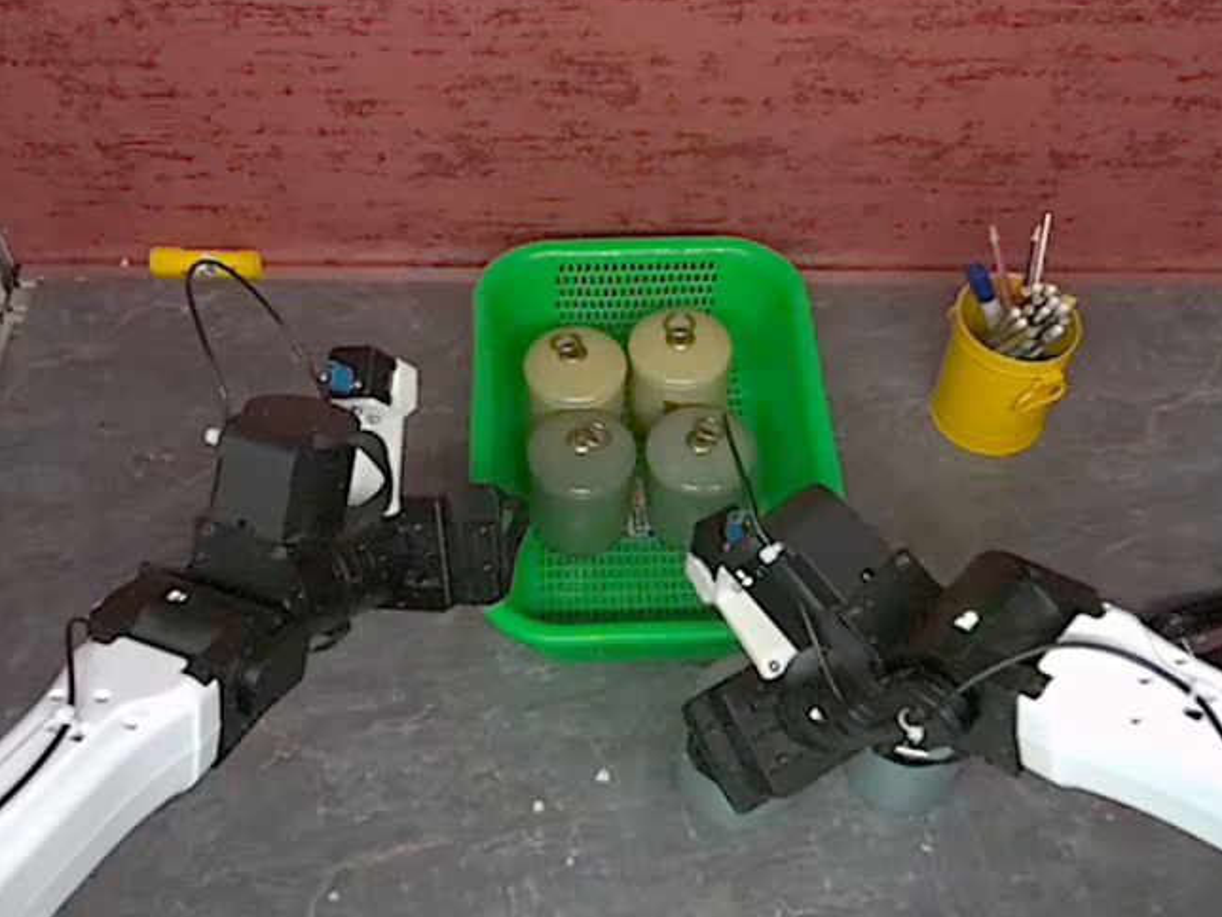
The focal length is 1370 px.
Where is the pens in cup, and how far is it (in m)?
(1029, 318), 0.976 m
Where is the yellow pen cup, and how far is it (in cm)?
(985, 397), 106.1 cm
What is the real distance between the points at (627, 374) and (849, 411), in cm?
21.5
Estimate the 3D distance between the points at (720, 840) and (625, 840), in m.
0.063
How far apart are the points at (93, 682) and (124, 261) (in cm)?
77.6
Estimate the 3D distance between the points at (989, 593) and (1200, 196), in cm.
77.1
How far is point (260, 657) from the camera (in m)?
0.609
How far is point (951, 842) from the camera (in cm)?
91.2
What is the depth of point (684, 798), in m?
0.921
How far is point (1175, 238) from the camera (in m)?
1.239
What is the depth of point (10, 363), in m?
1.198
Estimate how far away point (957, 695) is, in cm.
56.4
